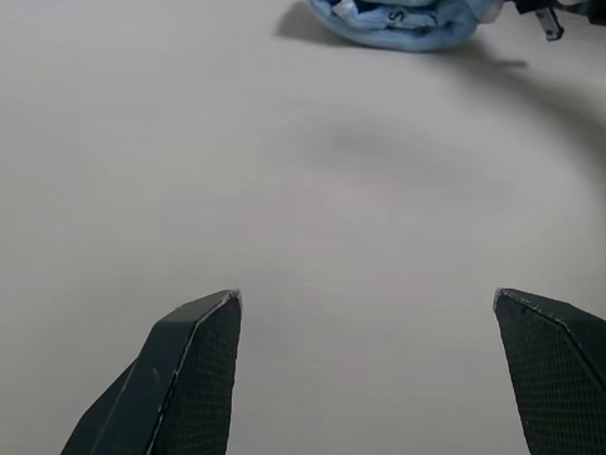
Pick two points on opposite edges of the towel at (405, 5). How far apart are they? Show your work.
Real size ≈ 15.3 cm
Opposite edges: (309, 5), (500, 5)
Size in pixels = 500 - 309 = 191 px
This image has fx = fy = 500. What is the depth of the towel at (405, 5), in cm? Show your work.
Depth = focal length · real size / size in pixels = 500 · 15.3 / 191 = 40.1 cm
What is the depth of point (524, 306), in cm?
9.0
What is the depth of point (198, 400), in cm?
7.3
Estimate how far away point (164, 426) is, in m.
0.062
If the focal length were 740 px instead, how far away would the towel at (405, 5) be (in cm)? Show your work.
Depth = focal length · real size / size in pixels = 740 · 15.3 / 191 = 59.3 cm
